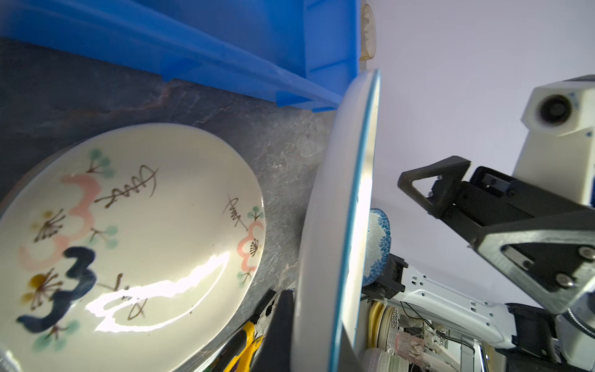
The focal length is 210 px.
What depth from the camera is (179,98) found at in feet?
0.680

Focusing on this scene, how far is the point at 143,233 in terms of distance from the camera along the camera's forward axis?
0.171 meters

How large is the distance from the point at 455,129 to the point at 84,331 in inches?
30.09

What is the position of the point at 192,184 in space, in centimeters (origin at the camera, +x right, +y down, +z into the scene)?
(-10.5, 0.2, 20.2)

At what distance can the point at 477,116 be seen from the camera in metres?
0.559

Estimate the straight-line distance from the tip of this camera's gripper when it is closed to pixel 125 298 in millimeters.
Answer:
155

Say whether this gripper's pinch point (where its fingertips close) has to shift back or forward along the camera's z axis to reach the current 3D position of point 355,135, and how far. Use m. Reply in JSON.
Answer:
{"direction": "back", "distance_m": 0.028}

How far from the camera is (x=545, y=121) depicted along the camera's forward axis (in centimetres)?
16.2

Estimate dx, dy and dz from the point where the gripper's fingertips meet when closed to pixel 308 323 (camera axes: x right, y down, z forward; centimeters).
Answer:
(0.3, -1.6, -3.9)

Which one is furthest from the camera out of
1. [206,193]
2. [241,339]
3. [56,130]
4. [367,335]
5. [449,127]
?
[367,335]

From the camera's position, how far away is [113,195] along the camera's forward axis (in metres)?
0.153

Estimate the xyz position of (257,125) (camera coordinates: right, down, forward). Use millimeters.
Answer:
(-61, -74, 292)

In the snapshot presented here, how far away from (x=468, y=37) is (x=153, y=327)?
82.1cm

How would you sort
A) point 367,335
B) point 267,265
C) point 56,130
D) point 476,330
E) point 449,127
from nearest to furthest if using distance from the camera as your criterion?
point 56,130 → point 267,265 → point 476,330 → point 449,127 → point 367,335

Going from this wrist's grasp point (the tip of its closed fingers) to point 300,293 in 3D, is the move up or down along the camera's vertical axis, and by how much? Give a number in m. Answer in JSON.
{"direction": "up", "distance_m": 0.022}

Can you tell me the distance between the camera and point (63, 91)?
0.476 feet

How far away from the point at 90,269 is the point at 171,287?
0.063 meters

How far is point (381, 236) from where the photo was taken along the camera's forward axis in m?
0.367

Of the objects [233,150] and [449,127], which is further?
[449,127]

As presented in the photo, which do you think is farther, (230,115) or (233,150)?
(230,115)

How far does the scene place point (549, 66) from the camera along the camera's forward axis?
0.482 m

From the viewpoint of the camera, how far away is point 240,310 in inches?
11.10

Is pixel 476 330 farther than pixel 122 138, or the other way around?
pixel 476 330

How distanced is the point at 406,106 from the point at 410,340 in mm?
753

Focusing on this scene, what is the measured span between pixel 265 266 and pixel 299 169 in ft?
0.534

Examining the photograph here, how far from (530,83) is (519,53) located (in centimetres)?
7.3

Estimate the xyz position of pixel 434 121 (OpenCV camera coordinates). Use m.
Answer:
(0.383, -0.166, 0.606)
